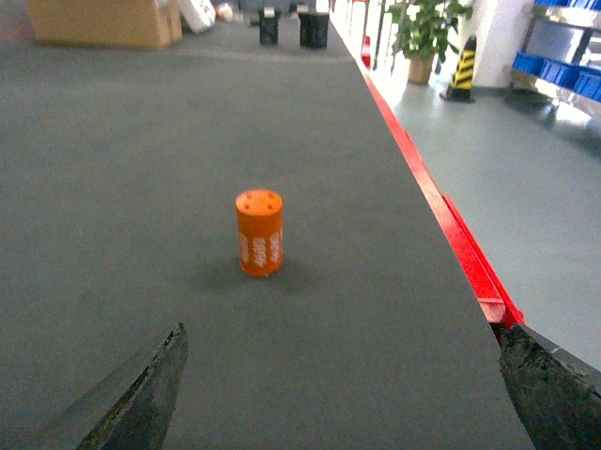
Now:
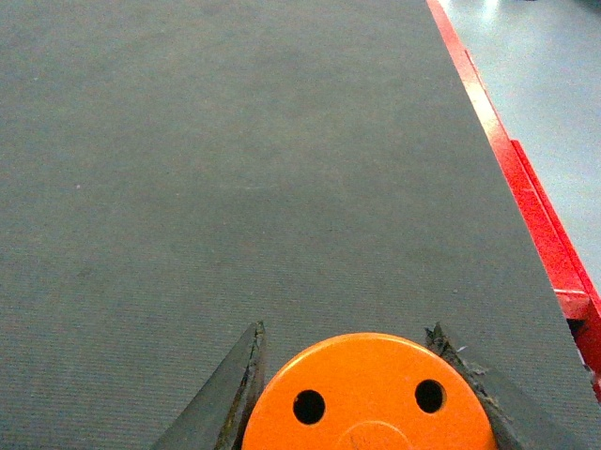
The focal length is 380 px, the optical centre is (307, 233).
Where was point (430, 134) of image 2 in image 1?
[378, 192]
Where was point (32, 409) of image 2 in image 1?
[38, 399]
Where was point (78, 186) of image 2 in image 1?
[80, 232]
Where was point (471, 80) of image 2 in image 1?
[412, 153]
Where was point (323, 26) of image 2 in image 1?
[290, 116]
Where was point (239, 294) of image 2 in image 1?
[220, 308]
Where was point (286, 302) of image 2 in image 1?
[260, 312]
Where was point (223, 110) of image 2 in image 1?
[206, 176]
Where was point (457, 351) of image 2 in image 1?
on the gripper
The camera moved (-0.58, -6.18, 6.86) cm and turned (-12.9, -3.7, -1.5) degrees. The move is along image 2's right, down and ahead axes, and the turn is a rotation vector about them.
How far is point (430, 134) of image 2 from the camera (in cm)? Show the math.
Match in image 1: (378, 192)
Lens distortion: small
With the camera's turn undone = (378, 192) rotated by (12.9, 3.7, 1.5) degrees = (411, 103)
Parallax in y = 103 − 134 = -31 px
Pixels from centre = 103 − 233 = -130 px
Depth = (focal length × move down − pixels from centre × move ahead) / parallax = (380 × (-6.18) − (-130) × 6.86) / (-31) = (-2348.4 − (-891.8)) / (-31) = -1456.6 / (-31) = 47.0 cm
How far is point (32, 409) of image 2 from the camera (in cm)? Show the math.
Match in image 1: (38, 399)
Lens distortion: small
With the camera's turn undone = (38, 399) rotated by (12.9, 3.7, 1.5) degrees = (86, 294)
Parallax in y = 294 − 409 = -115 px
Pixels from centre = 294 − 233 = 61 px
Depth = (focal length × move down − pixels from centre × move ahead) / parallax = (380 × (-6.18) − 61 × 6.86) / (-115) = (-2348.4 − 418.46) / (-115) = -2766.86 / (-115) = 24.1 cm
